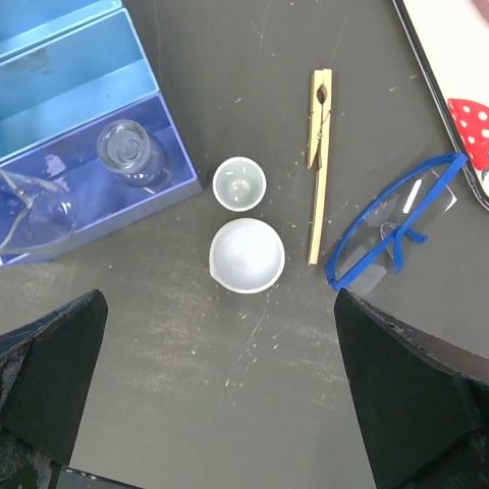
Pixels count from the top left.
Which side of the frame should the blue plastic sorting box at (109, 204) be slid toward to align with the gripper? Right
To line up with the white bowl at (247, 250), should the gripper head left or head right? Right
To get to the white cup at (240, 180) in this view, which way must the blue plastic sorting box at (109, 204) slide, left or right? Right
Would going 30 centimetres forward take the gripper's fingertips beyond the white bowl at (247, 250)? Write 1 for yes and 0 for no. 1
